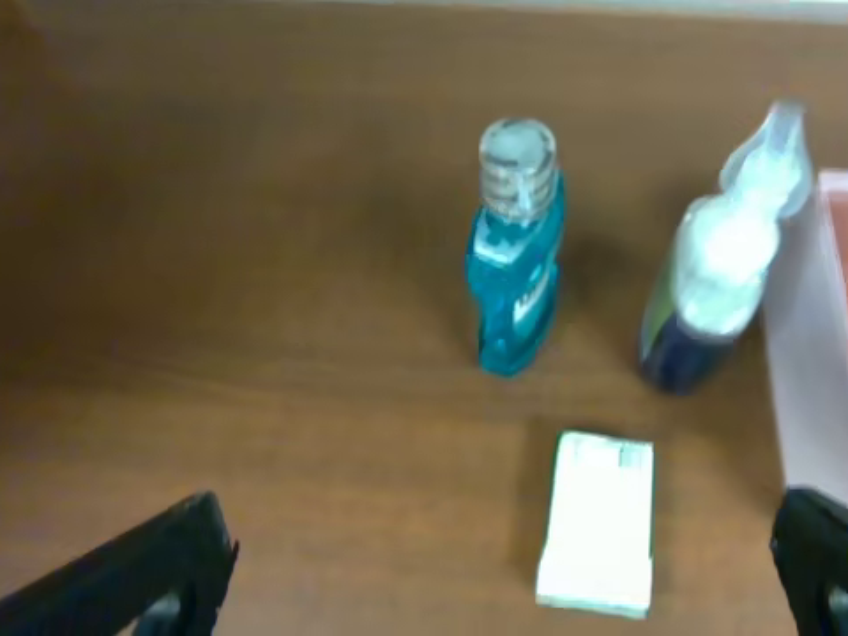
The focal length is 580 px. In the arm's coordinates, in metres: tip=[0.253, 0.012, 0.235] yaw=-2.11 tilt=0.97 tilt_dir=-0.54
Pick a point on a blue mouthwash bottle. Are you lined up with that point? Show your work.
Blue mouthwash bottle: at (520, 218)
Spot straight below the gripper: (509, 606)
Gap right in the image: about 0.004 m
Gap up in the image: about 0.143 m
Image right, in the arm's axes = (cos(yaw), sin(yaw)) = (cos(-2.11), sin(-2.11)) = (-0.513, -0.858)
Image up, in the arm's axes = (-sin(yaw), cos(yaw)) = (0.858, -0.513)
Move = gap right * image right + gap up * image up = 0.004 * (-0.513, -0.858) + 0.143 * (0.858, -0.513) = (0.121, -0.077) m
Target = tip + move = (0.253, 0.012) + (0.121, -0.077) = (0.374, -0.065) m
Length of the move = sqrt(0.121^2 + (-0.077)^2) = 0.143 m
Lined up (within 0.02 m)? 0.143 >= 0.02, so no
